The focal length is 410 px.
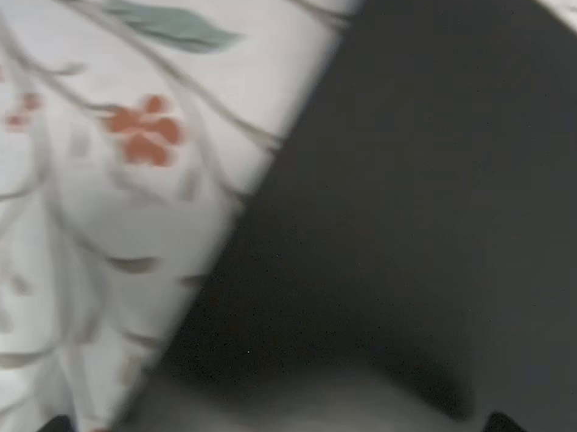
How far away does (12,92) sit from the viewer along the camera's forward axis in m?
0.087

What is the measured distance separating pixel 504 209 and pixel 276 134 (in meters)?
0.058

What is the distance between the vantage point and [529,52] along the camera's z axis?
0.318 ft

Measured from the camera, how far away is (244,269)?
3.80 inches

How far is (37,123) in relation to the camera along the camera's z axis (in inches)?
3.46

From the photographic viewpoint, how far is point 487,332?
0.105 metres

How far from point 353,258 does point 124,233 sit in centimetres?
5.4

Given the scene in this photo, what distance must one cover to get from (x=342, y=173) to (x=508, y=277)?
0.049 meters

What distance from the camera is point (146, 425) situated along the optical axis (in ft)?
0.324

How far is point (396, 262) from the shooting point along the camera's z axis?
100mm

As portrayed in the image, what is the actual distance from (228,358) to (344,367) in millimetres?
28

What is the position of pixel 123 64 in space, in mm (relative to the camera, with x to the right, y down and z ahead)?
(-36, -31, 88)

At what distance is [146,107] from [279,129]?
3.0 cm

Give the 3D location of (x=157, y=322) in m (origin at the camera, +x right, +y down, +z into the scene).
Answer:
(-0.031, 0.023, 0.096)

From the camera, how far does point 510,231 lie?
0.335 feet

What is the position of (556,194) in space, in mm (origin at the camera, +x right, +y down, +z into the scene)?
(66, -5, 102)

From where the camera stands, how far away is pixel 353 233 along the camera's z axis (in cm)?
9.8

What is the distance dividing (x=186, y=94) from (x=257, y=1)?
25mm
